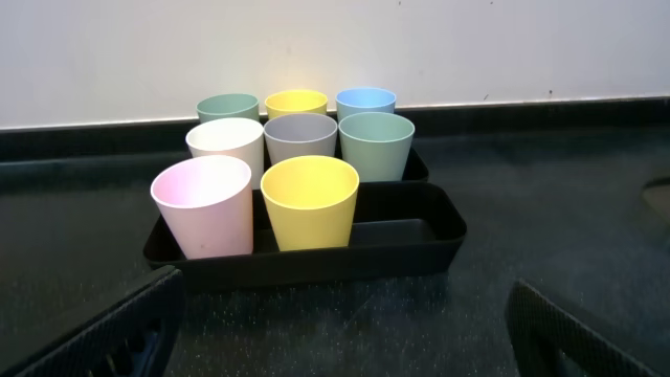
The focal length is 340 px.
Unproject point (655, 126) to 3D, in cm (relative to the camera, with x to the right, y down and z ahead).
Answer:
(52.8, -10.2, 54.1)

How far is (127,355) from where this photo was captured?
74mm

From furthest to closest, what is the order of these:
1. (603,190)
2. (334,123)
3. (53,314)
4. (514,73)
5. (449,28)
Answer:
1. (514,73)
2. (449,28)
3. (603,190)
4. (334,123)
5. (53,314)

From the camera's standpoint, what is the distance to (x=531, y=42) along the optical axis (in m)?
0.462

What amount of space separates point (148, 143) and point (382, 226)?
344 millimetres

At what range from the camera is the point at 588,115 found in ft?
1.692

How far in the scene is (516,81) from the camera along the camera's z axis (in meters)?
0.487

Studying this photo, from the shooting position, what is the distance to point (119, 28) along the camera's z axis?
0.399 metres

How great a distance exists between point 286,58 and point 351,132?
0.487ft

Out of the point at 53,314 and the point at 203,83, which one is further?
the point at 203,83

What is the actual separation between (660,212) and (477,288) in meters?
0.247

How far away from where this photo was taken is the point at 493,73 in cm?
47.7

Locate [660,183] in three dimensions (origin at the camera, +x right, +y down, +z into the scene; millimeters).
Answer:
(397, -7, 402)

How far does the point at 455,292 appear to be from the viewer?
0.276 m

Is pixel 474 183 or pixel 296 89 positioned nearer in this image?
pixel 474 183

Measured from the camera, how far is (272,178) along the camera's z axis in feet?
0.900

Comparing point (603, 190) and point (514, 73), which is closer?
point (603, 190)

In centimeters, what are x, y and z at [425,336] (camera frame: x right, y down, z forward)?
(7.1, 10.6, 24.4)

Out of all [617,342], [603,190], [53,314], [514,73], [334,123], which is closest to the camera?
[617,342]

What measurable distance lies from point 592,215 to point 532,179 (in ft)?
0.246

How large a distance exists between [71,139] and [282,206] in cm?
39.1

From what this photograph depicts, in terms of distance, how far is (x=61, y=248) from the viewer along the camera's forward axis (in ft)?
1.073

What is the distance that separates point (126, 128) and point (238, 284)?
30.7 centimetres
